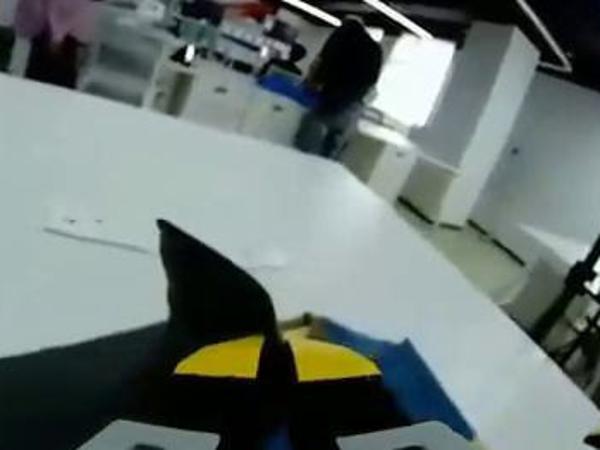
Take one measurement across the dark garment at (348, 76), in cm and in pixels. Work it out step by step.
Physical size ≈ 40.5 cm
Edges: (322, 50), (365, 93)
Apparent size = sqrt((365 - 322)^2 + (93 - 50)^2) = 61 px
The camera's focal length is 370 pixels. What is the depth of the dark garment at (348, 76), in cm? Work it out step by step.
Distance from the camera = focal length * physical size / apparent size = 370 * 40.5 / 61 = 245.7 cm
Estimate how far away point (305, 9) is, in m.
5.50
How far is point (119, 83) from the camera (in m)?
1.94
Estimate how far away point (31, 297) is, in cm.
24.5
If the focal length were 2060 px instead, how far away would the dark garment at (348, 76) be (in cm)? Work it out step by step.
Distance from the camera = focal length * physical size / apparent size = 2060 * 40.5 / 61 = 1367.7 cm
